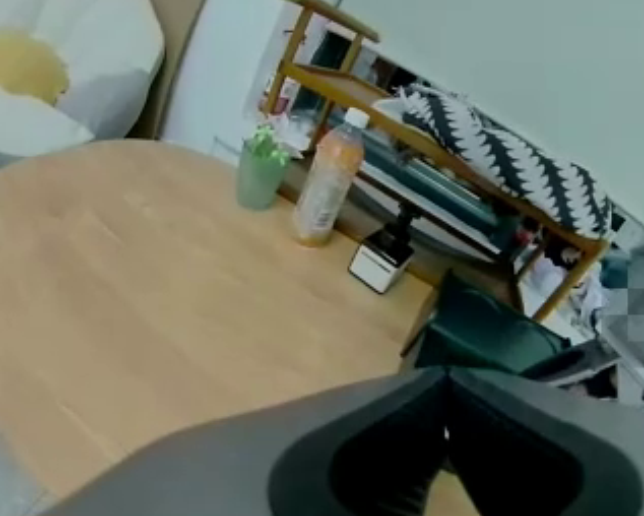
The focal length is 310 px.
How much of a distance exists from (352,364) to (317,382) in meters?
0.051

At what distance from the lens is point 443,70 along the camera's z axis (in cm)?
79.7

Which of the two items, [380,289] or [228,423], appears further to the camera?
[380,289]

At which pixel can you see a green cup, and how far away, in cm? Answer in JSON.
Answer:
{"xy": [265, 169], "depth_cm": 48.6}

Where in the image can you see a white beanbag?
(9, 68)

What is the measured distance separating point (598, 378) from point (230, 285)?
0.405m

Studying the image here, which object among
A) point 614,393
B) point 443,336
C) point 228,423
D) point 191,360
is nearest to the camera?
point 228,423

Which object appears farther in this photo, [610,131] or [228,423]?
[610,131]

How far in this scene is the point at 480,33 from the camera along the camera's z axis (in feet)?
2.269

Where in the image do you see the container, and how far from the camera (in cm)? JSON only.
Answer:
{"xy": [496, 342], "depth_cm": 35.8}

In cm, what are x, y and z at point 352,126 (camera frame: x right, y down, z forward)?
(3.3, -17.6, 40.0)

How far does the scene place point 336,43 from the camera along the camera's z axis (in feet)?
3.366

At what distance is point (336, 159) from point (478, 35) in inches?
29.02

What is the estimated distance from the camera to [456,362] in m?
0.352

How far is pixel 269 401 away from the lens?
0.306 m

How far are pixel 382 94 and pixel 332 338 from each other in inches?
24.10

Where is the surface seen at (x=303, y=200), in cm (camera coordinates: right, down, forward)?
(-2.9, -8.5, 47.0)

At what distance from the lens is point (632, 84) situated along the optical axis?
1.607 ft

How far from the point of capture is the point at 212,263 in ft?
1.385

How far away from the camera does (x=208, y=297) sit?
38.0cm
